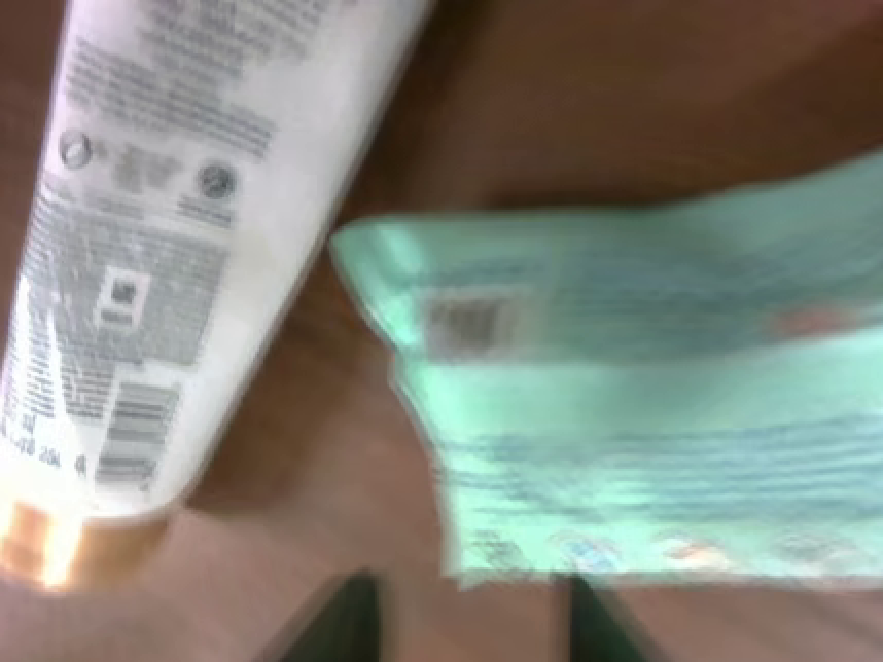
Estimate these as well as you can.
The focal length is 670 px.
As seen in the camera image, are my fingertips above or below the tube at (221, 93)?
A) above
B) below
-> B) below
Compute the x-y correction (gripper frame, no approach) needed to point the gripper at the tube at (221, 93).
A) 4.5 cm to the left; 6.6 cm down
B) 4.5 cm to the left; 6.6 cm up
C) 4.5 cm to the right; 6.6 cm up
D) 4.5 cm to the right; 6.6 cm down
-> B) 4.5 cm to the left; 6.6 cm up
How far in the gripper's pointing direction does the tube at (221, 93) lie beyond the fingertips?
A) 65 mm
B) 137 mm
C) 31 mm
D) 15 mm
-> A) 65 mm
